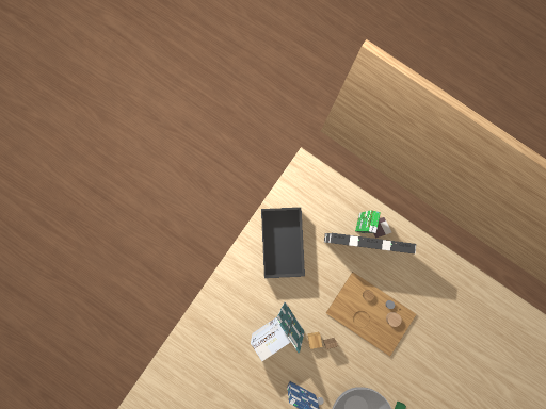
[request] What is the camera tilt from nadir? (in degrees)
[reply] 4
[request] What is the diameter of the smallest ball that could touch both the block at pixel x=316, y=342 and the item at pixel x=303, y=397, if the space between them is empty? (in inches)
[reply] 4.0
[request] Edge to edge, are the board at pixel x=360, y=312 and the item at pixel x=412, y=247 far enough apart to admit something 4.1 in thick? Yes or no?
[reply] No
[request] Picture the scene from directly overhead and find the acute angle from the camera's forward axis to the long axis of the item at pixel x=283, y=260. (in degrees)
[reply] 7
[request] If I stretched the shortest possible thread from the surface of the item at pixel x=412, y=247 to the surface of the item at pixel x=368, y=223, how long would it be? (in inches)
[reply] 0.5
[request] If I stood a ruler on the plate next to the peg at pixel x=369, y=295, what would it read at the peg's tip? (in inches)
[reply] 0.7
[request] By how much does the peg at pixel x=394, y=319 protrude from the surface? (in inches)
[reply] 0.7
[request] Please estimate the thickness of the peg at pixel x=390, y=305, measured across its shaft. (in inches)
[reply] 0.8
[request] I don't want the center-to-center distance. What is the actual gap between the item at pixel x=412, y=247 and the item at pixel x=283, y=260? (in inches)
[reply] 2.4
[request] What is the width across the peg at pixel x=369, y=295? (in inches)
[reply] 1.1
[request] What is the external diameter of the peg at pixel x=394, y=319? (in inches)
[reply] 1.4
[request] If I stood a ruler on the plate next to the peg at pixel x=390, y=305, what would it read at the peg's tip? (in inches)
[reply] 0.5
